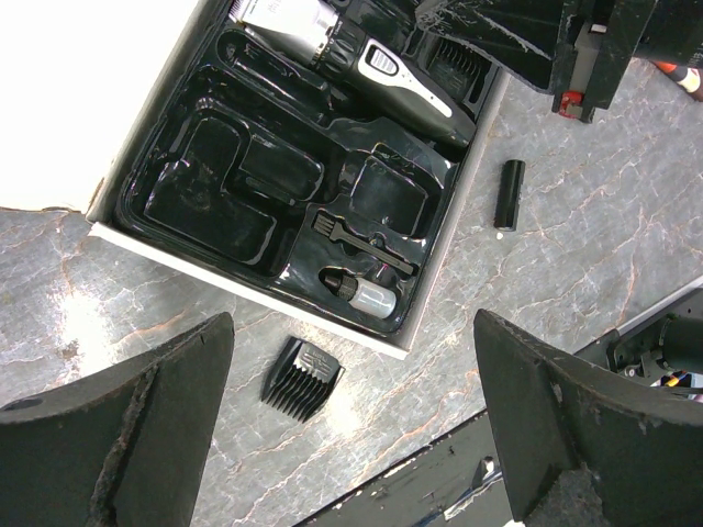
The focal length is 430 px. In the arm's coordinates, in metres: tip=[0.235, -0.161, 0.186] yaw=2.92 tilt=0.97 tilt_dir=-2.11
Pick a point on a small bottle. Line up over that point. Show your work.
Small bottle: pixel (368, 293)
Going straight down, the gripper lands at: (273, 301)
Gap right in the image ≈ 0.065 m
Gap up in the image ≈ 0.002 m
Image right, in the arm's axes = (cos(yaw), sin(yaw)) = (cos(2.92), sin(2.92)) = (-0.976, 0.220)
Image up, in the arm's axes = (-sin(yaw), cos(yaw)) = (-0.220, -0.976)
Move = gap right × image right + gap up × image up = 0.065 × (-0.976, 0.220) + 0.002 × (-0.220, -0.976) = (-0.064, 0.012) m
Goal = tip + move = (0.235, -0.161) + (-0.064, 0.012) = (0.171, -0.149) m
Length of the move = √((-0.064)² + 0.012²) = 0.065 m
Lined up before the move (within 0.02 m)? 0.065 ≥ 0.02, so no
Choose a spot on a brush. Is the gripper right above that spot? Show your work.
Brush: pixel (363, 242)
Going straight down, the gripper lands at: (273, 301)
Gap right in the image ≈ 0.062 m
Gap up in the image ≈ 0.037 m
Image right, in the arm's axes = (cos(yaw), sin(yaw)) = (cos(2.92), sin(2.92)) = (-0.976, 0.220)
Image up, in the arm's axes = (-sin(yaw), cos(yaw)) = (-0.220, -0.976)
Move = gap right × image right + gap up × image up = 0.062 × (-0.976, 0.220) + 0.037 × (-0.220, -0.976) = (-0.069, -0.022) m
Goal = tip + move = (0.235, -0.161) + (-0.069, -0.022) = (0.166, -0.183) m
Length of the move = √((-0.069)² + (-0.022)²) = 0.072 m
Lined up (within 0.02 m)? 0.072 ≥ 0.02, so no
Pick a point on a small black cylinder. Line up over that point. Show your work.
Small black cylinder: pixel (508, 194)
Going straight down, the gripper lands at: (273, 301)
Gap right in the image ≈ 0.232 m
Gap up in the image ≈ 0.089 m
Image right, in the arm's axes = (cos(yaw), sin(yaw)) = (cos(2.92), sin(2.92)) = (-0.976, 0.220)
Image up, in the arm's axes = (-sin(yaw), cos(yaw)) = (-0.220, -0.976)
Move = gap right × image right + gap up × image up = 0.232 × (-0.976, 0.220) + 0.089 × (-0.220, -0.976) = (-0.246, -0.036) m
Goal = tip + move = (0.235, -0.161) + (-0.246, -0.036) = (-0.011, -0.197) m
Length of the move = √((-0.246)² + (-0.036)²) = 0.249 m
Lined up before the move (within 0.02 m)? 0.249 ≥ 0.02, so no
